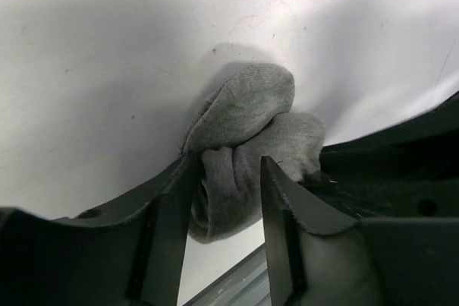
Compute the distance along the gripper's forward axis from the finger tips to the wadded grey sock at <252, 121>. Use centimetres.
About 3.2 cm
I need to center on the wadded grey sock at <252, 121>. Shift left or right?
Right
